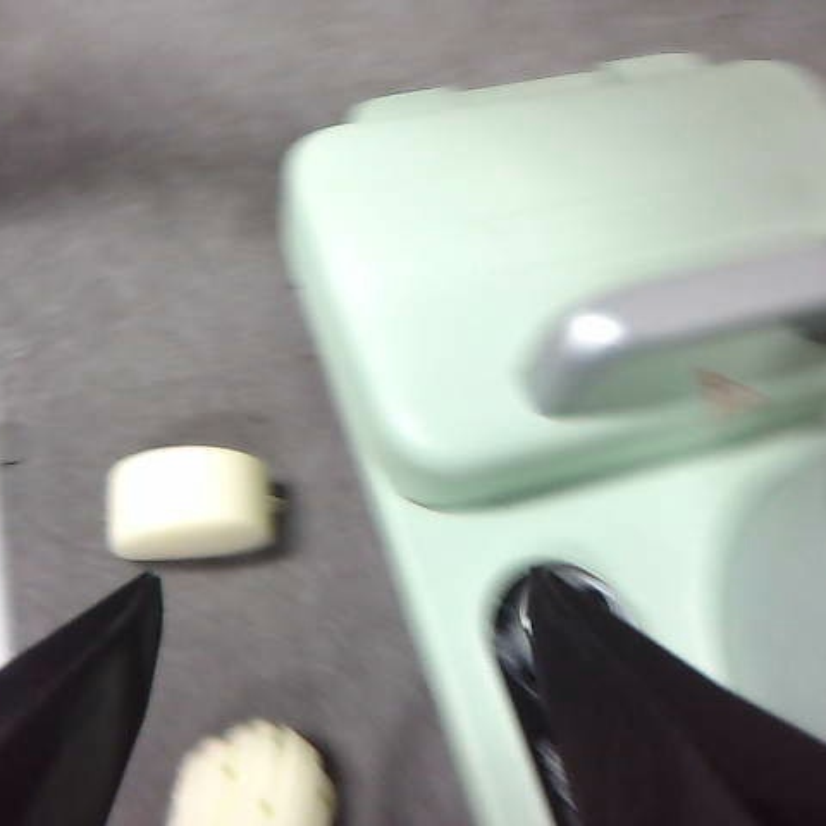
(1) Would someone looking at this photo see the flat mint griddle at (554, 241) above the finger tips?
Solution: Yes.
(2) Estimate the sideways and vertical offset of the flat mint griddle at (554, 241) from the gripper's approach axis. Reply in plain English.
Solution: Shift 8.0 centimetres to the right and 2.5 centimetres up.
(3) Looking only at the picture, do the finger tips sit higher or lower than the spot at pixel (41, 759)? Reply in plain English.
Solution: In the picture, the finger tips appear higher than the spot at pixel (41, 759).
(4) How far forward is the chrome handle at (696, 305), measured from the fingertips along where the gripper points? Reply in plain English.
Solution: The chrome handle at (696, 305): 13.0 centimetres.
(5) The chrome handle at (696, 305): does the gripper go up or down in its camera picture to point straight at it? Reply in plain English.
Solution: The gripper should go up.
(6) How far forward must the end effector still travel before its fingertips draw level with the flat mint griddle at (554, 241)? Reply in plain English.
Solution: The flat mint griddle at (554, 241): 19.6 centimetres.
